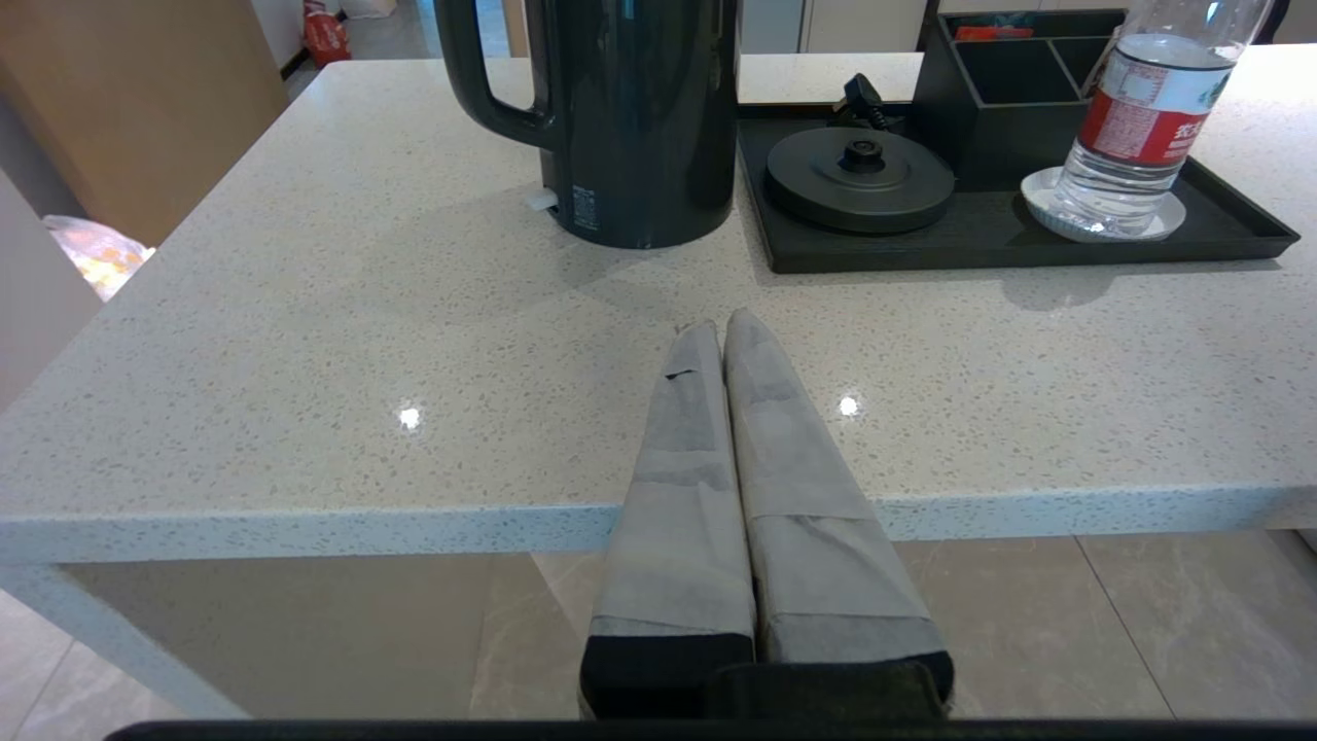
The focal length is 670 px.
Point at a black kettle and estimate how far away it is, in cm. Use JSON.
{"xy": [628, 112], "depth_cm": 40.5}
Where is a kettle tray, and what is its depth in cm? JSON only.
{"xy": [989, 243], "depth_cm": 46.5}
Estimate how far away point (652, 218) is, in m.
0.451
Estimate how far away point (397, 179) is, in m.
0.535
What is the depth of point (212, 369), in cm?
38.1
